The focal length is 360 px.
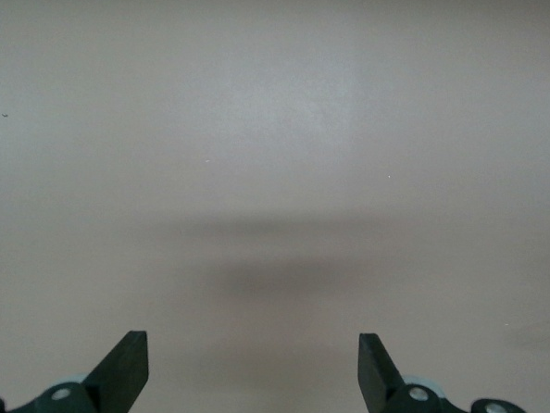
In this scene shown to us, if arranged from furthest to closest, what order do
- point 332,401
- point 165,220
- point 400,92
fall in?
point 332,401 → point 165,220 → point 400,92

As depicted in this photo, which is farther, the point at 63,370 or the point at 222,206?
the point at 63,370

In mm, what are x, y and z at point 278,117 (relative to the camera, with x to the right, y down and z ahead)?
(5, -133, 532)

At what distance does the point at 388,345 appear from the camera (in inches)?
22.94

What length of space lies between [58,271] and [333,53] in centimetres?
54.7

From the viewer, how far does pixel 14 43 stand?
0.524m

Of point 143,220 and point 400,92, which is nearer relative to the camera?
point 400,92

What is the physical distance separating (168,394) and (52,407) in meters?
0.582

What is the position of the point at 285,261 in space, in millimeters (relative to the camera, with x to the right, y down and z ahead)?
(17, 87, 566)

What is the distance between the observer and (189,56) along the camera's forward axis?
0.522 meters

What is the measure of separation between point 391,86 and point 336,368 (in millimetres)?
453

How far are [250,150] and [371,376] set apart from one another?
444 millimetres

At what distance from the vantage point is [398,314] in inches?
22.63

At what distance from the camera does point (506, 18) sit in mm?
504

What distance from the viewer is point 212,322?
58.4cm

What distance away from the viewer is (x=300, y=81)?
52.4 cm

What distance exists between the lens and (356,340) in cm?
58.3

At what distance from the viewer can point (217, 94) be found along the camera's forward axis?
1.737ft

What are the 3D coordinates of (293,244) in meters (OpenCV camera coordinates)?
(0.030, 0.058, 0.561)

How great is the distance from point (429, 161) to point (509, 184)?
0.130 metres

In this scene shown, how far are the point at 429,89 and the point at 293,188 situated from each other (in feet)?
0.807

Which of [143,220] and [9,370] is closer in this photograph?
[143,220]

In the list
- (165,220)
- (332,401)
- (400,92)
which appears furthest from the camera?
(332,401)
